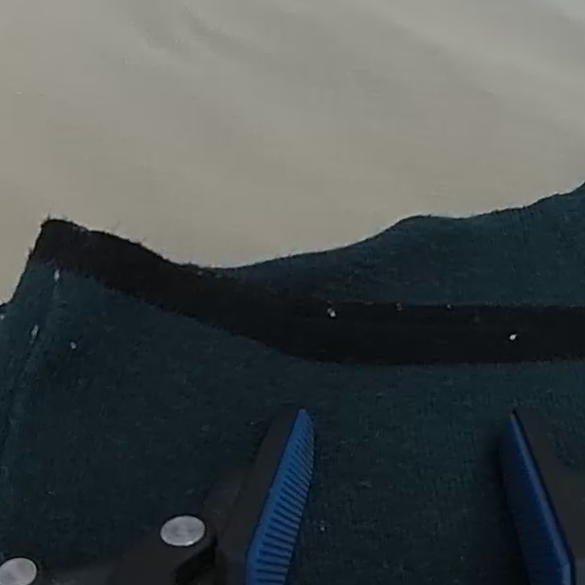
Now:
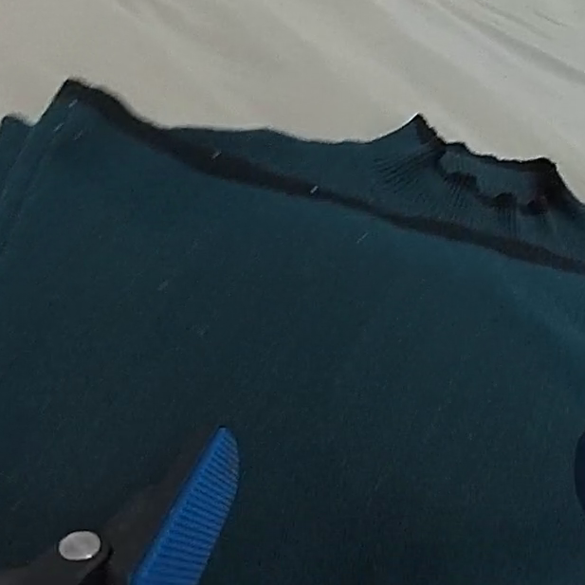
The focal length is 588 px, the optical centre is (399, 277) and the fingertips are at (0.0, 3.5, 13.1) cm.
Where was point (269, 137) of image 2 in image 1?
[424, 231]
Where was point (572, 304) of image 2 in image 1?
out of view
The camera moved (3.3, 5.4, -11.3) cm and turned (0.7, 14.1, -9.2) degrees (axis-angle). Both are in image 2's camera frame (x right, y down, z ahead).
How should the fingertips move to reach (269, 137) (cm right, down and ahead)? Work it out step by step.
Same point in image 1: (424, 231)
Lens distortion: small
Corrected for the turn = (424, 231) rotated by (-0.7, -14.1, 9.2) degrees = (285, 230)
Parallax in y = 230 − 137 = 93 px
Pixels from centre = 230 − 277 = -47 px
Depth = (focal length × move down − pixels from centre × move ahead) / parallax = (588 × 5.4 − (-47) × (-11.3)) / 93 = (3175.2 − 531.1) / 93 = 2644.1 / 93 = 28.4 cm
Right of the camera ≈ -6.5 cm
Down from the camera ≈ -7.0 cm
From the fingertips = (right, down, depth) − fingertips = (-6.5, -7.0, 28.4) − (0.0, 3.5, 13.1) = (-6.5, -10.5, 15.3) cm
Between the fingers? no
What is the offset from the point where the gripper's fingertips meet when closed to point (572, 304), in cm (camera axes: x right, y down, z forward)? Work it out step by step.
Same point in image 1: out of view, so can't triangulate
Estimated depth ≈ 29.8 cm
Right of the camera ≈ 9.1 cm
Down from the camera ≈ 1.4 cm
From the fingertips = (right, down, depth) − fingertips = (9.1, 1.4, 29.8) − (0.0, 3.5, 13.1) = (9.1, -2.1, 16.7) cm
Between the fingers? no
